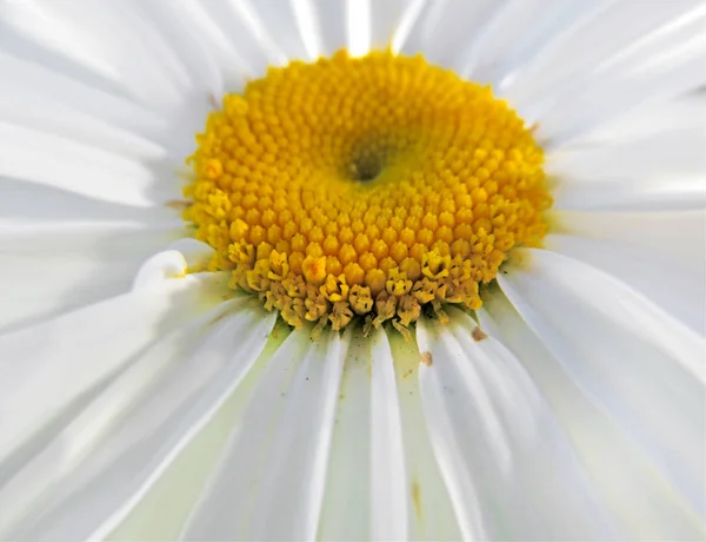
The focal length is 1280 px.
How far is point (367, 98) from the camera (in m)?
0.092
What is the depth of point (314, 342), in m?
0.081
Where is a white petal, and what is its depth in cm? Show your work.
Position in the image: (643, 275)
Endpoints: (547, 236), (705, 308)
Size in the image = sqrt((705 - 547)^2 + (308 - 236)^2) = 174 px
Physical size: about 1.0 cm
Distance from the camera = focal length * physical size / size in the image = 1280 * 1.0 / 174 = 7.4 cm
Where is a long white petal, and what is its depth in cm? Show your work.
Position in the image: (621, 357)
Endpoints: (527, 251), (704, 477)
Size in the image = sqrt((704 - 527)^2 + (477 - 251)^2) = 287 px
Physical size: about 1.6 cm
Distance from the camera = focal length * physical size / size in the image = 1280 * 1.6 / 287 = 7.1 cm
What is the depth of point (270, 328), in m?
0.081
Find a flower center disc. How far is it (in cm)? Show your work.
Position in the image: (365, 190)
Endpoints: (188, 190), (545, 186)
Size in the image = sqrt((545 - 188)^2 + (190 - 186)^2) = 357 px
Physical size: about 2.4 cm
Distance from the camera = focal length * physical size / size in the image = 1280 * 2.4 / 357 = 8.6 cm
